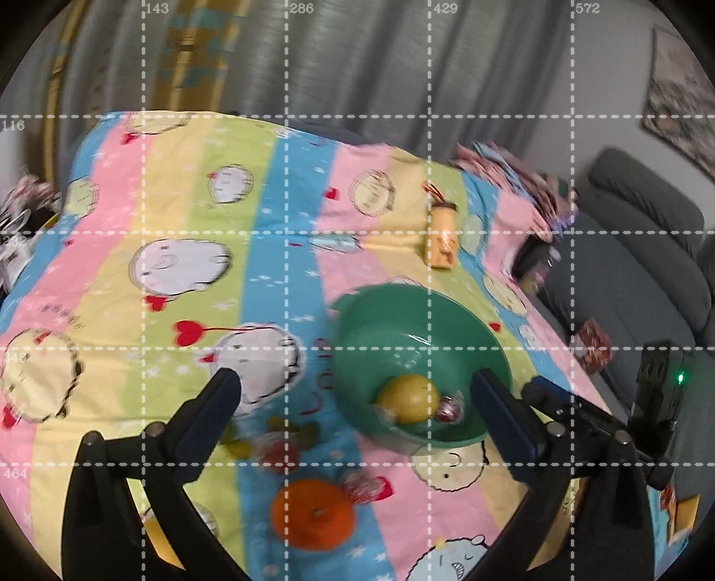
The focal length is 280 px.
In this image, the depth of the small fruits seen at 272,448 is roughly 191 millimeters.
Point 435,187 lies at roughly 573 millimeters from the camera.
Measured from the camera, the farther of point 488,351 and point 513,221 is point 513,221.
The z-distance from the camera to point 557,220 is 639 millimeters.
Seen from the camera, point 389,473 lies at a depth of 223 millimeters.
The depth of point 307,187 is 479 millimeters.
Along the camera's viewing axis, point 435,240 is 548 millimeters out.
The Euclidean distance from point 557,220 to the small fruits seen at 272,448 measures 868 millimeters.
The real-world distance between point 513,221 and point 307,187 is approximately 546 millimeters.
